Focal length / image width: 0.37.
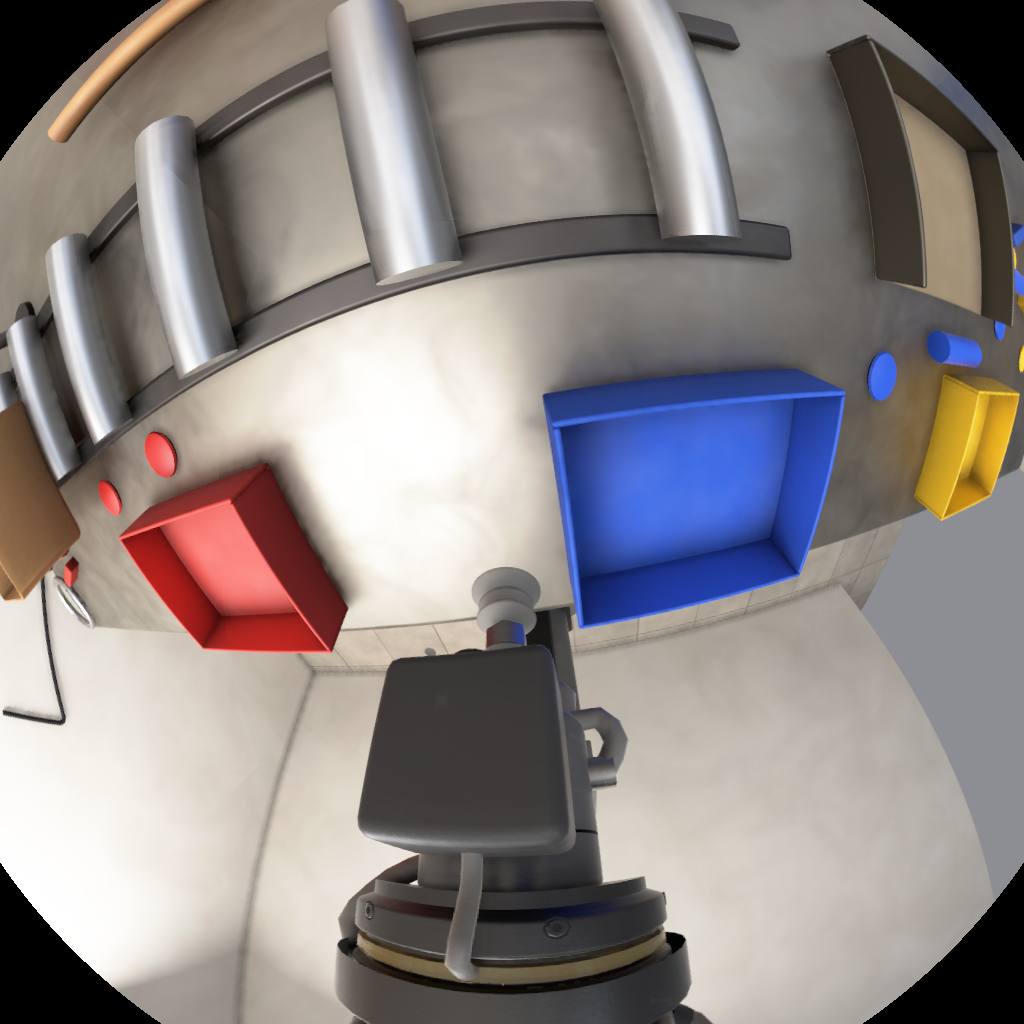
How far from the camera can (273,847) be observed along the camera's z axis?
3.038 feet

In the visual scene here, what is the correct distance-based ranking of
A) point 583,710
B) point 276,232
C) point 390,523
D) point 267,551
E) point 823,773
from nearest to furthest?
point 583,710 < point 276,232 < point 267,551 < point 390,523 < point 823,773

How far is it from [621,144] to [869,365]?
0.216 meters

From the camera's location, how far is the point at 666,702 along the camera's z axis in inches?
53.31

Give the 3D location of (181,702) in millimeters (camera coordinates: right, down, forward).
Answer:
(-1262, 728, 896)

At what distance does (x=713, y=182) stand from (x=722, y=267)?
0.208ft

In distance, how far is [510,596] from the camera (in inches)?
4.74

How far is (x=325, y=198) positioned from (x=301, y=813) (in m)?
1.980

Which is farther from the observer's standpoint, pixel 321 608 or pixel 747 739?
pixel 747 739

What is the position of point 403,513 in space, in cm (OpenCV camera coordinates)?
(-6.6, 0.1, 22.1)

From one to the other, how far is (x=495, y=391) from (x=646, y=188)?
132 millimetres

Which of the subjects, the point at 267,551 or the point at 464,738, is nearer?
the point at 464,738

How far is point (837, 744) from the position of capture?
2.945 ft

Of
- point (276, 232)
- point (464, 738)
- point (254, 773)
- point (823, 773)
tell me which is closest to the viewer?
point (464, 738)

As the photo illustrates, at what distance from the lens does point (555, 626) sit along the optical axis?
3.505 ft

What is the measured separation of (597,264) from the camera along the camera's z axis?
0.147 meters

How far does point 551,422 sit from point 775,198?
0.614 ft

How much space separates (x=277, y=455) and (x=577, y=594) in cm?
19.6

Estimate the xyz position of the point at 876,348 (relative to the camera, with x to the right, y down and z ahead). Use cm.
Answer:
(25.4, -11.4, 15.3)

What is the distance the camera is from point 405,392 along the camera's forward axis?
0.181m

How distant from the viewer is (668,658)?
1.534 metres

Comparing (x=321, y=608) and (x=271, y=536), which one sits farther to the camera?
(x=321, y=608)

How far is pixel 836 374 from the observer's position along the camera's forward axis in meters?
0.168
